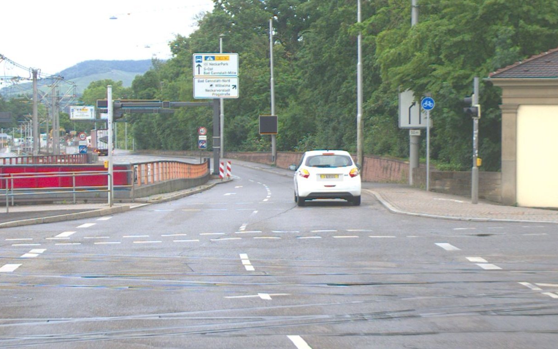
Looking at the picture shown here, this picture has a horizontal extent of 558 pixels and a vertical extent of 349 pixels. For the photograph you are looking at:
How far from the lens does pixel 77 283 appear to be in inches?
776

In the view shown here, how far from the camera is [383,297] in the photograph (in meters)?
18.0

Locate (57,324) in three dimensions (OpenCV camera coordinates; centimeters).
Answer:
(-215, 145, 1510)

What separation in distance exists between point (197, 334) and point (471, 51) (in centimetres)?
4613

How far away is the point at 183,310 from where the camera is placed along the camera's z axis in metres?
16.4

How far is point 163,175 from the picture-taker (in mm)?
52234

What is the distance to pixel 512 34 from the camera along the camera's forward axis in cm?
5362

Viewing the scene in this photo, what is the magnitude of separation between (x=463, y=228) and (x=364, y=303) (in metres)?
12.4

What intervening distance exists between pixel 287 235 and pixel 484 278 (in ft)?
25.6

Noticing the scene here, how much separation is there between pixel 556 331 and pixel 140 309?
14.2 ft

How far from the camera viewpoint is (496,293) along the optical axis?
61.0 ft

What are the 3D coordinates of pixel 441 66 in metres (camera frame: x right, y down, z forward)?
(5.82, -3.85, 56.13)

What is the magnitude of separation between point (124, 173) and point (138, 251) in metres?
17.7

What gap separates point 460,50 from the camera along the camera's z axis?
5493cm

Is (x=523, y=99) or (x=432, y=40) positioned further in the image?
(x=432, y=40)

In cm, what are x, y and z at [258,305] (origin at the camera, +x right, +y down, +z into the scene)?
(-22, 141, 1693)

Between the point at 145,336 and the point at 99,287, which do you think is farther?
the point at 99,287

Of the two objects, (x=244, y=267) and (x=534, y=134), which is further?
(x=534, y=134)

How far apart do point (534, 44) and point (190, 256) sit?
31493 mm

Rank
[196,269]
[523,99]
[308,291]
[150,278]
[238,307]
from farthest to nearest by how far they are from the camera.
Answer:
[523,99], [196,269], [150,278], [308,291], [238,307]

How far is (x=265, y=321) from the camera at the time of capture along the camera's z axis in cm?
1568

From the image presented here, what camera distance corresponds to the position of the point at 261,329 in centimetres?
1493

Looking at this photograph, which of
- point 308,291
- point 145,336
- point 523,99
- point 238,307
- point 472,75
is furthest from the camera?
point 472,75
